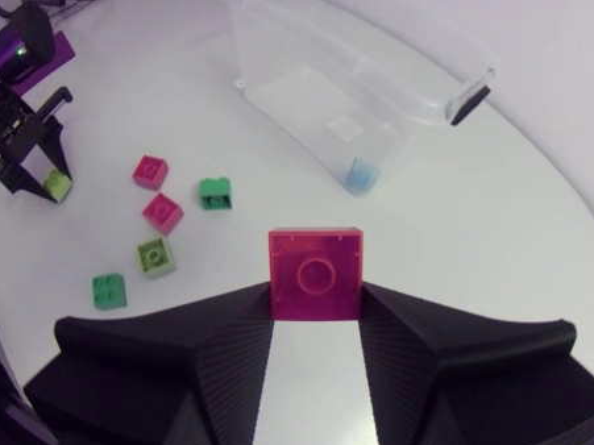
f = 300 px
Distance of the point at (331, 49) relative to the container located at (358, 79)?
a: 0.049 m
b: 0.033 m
b
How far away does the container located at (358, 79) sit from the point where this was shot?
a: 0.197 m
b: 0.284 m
a
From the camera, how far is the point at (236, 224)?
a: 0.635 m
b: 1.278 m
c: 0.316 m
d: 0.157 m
c
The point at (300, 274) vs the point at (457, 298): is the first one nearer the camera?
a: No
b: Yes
b
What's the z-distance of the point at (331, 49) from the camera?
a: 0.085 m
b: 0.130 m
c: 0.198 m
c
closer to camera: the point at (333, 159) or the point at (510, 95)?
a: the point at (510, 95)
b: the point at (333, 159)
b
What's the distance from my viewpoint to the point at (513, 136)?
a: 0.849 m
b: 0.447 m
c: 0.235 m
b
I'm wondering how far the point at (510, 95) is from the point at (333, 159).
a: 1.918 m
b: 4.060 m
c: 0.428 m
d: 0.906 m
c
